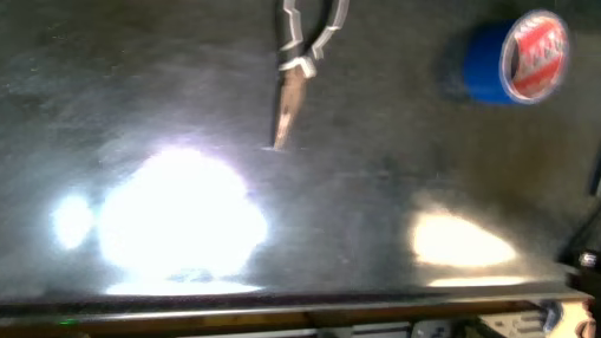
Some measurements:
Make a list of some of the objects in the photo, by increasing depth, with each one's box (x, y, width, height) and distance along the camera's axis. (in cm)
- pliers: [273, 0, 77, 150]; 34.9 cm
- blue tape roll: [463, 11, 105, 93]; 41.4 cm

